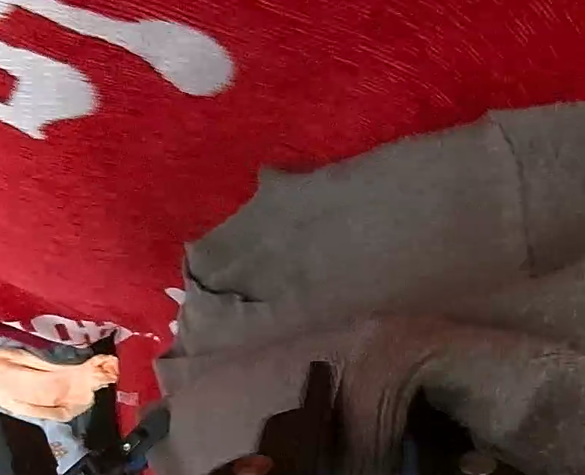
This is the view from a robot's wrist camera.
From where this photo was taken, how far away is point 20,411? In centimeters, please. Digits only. 97.6
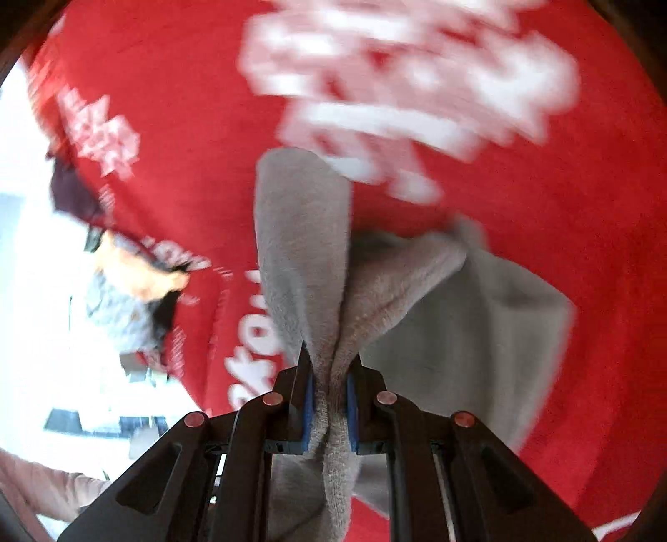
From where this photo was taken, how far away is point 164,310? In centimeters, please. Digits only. 98.6
